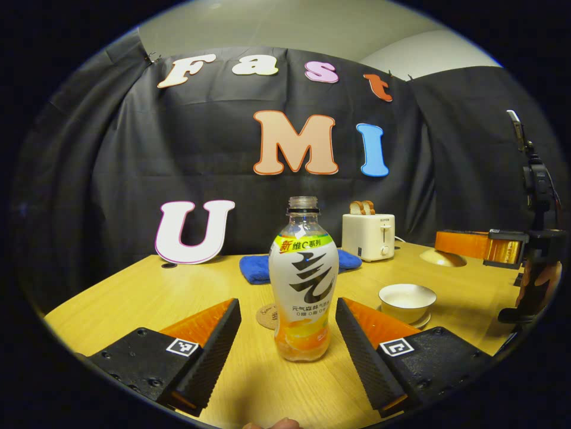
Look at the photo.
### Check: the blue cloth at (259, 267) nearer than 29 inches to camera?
Yes.

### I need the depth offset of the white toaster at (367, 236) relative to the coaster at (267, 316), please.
8 inches.

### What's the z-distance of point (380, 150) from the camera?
30 inches.

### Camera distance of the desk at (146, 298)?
10 inches.

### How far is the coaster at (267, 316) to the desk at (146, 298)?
9 inches.

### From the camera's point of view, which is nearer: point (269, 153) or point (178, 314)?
Point (178, 314).

